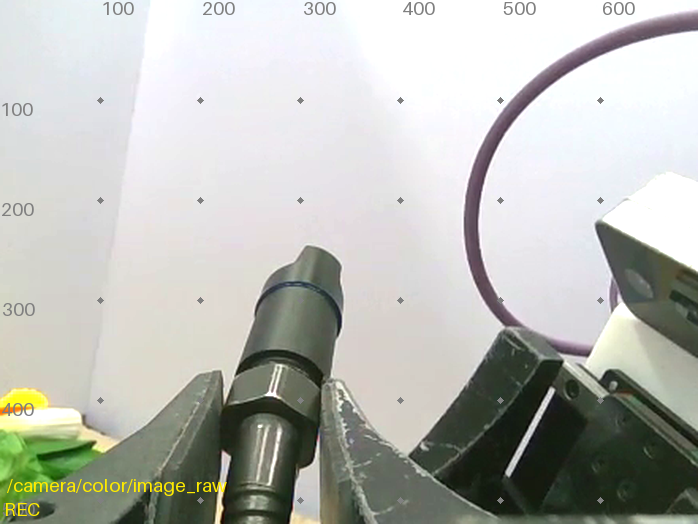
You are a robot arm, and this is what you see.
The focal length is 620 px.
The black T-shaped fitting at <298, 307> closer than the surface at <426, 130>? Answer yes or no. yes
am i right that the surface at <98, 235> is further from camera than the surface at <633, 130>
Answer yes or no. yes
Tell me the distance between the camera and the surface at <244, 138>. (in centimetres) ~92.9 centimeters
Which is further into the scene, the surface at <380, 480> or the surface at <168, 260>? the surface at <168, 260>
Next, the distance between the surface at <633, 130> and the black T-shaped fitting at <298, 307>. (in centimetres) ~72.1 centimeters
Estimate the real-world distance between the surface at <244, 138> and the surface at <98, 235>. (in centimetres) ~28.7 centimeters
